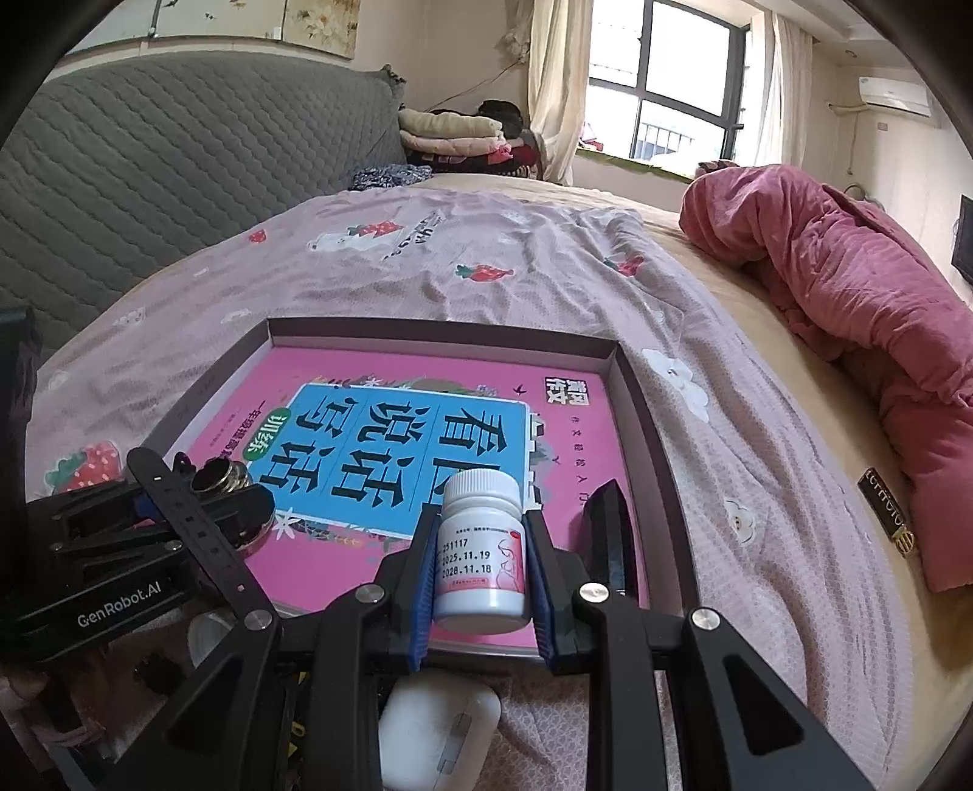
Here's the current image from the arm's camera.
In reality, the pill bottle is 1 in wide.
